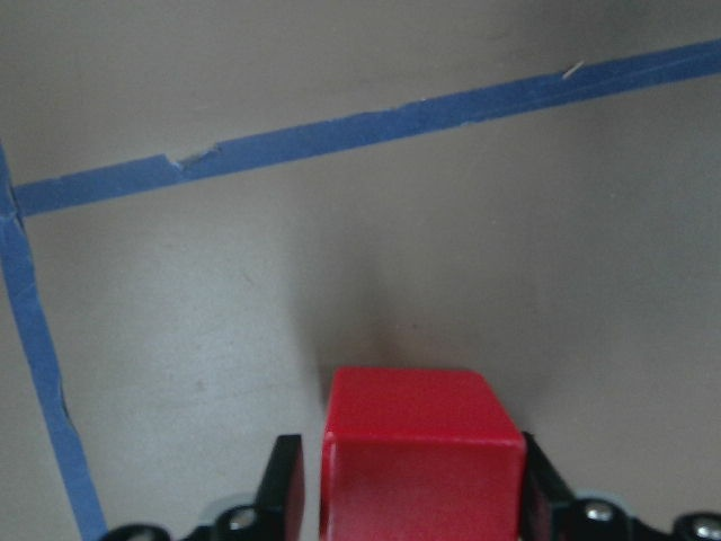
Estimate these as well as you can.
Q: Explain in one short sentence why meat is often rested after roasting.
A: Resting helps the meat keep its juices when it is cut.
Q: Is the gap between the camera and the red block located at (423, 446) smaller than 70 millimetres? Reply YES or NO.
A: NO
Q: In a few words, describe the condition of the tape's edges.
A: Slightly torn and ragged in places
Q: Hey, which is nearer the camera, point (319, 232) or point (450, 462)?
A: Point (450, 462)
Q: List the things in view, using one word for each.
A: Block, tape, gripper, surface
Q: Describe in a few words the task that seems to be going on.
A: Gripping a red block
